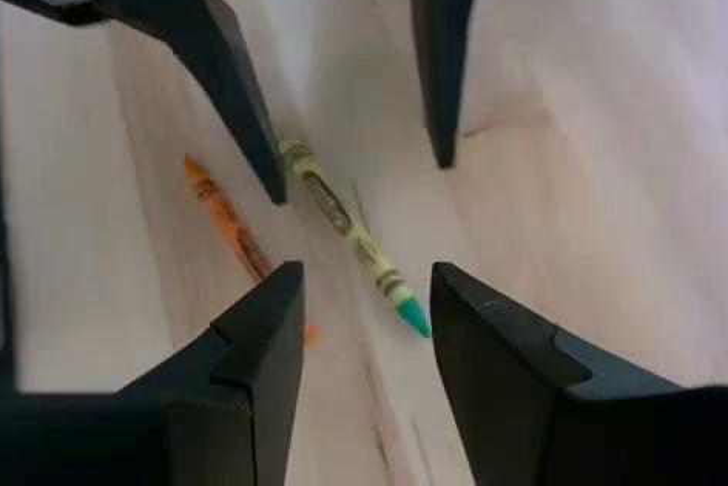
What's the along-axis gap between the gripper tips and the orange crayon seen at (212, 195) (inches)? Approximately 3.7in.
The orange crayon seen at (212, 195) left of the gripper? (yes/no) Yes.
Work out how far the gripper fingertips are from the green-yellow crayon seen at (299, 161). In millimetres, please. Approximately 96mm.
